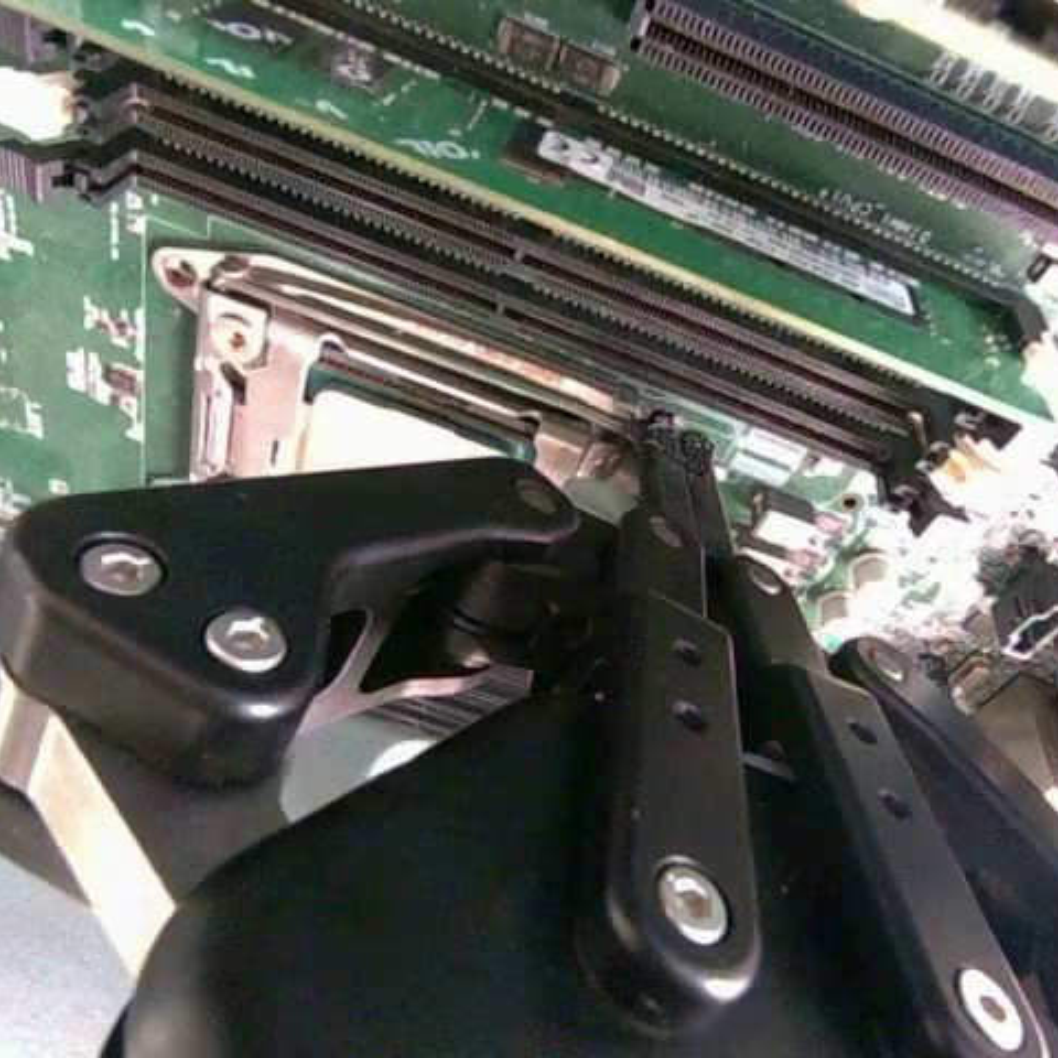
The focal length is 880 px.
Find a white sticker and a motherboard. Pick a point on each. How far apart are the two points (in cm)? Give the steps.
White sticker: at (631, 177), depth ≈ 11.2 cm
Motherboard: at (959, 276), depth ≈ 12.8 cm
Offset in the image plane ≈ 5.0 cm
Depth offset = 12.8 - 11.2 = 1.6 cm
Total distance = √(offset in the image plane² + depth offset²) = √(5.0² + 1.6²) = 5.2 cm
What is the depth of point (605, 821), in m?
0.069
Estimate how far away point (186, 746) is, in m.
0.068
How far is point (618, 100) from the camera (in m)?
0.121
